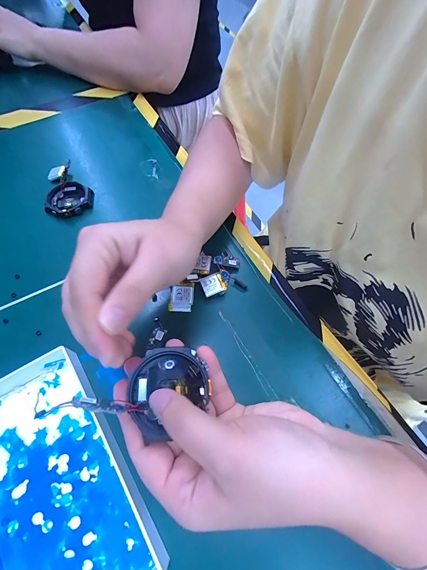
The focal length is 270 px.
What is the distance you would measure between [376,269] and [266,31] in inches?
8.70

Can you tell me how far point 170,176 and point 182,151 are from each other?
5.0 cm

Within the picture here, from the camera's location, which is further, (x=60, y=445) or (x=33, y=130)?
(x=33, y=130)

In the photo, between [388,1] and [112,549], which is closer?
[388,1]

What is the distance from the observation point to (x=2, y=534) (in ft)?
0.616

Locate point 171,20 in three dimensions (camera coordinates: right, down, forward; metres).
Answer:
(-0.059, -0.370, 0.375)

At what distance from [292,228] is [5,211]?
33.9 centimetres

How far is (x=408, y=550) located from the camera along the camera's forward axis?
0.132 m

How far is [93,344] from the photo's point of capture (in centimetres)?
14.6

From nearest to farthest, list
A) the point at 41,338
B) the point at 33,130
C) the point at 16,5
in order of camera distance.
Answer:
the point at 41,338 → the point at 33,130 → the point at 16,5

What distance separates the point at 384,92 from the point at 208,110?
55.2 centimetres

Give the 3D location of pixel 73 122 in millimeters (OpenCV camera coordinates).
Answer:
(-215, -250, 413)

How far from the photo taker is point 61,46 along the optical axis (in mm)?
429

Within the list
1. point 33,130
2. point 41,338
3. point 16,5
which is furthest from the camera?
point 16,5

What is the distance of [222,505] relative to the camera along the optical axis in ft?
0.417

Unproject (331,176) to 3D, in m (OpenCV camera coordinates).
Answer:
(0.098, -0.089, 0.222)

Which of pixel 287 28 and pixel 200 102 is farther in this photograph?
pixel 200 102

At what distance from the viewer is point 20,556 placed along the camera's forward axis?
184 millimetres

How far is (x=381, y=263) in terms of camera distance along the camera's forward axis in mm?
222

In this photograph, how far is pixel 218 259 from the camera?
0.290 meters

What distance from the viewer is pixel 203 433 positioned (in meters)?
0.133

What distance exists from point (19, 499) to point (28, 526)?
0.019m

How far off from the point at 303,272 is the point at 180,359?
0.562 ft
